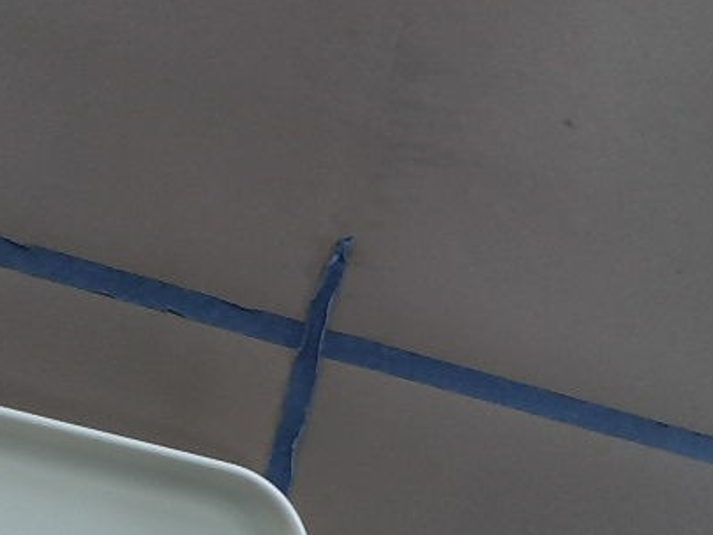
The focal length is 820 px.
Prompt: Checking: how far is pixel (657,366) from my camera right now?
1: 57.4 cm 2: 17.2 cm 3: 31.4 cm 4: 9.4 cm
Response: 3

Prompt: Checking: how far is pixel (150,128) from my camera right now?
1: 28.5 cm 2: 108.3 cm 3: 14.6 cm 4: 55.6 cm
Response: 1

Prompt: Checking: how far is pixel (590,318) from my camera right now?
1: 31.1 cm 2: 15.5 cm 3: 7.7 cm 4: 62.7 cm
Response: 1

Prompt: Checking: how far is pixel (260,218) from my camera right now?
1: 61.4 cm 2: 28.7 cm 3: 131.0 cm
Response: 2

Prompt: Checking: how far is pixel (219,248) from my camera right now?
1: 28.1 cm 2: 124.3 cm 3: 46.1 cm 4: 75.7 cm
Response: 1

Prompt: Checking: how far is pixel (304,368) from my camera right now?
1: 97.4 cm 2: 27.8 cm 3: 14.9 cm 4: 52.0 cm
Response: 2

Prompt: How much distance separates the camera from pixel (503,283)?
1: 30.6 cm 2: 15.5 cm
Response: 1

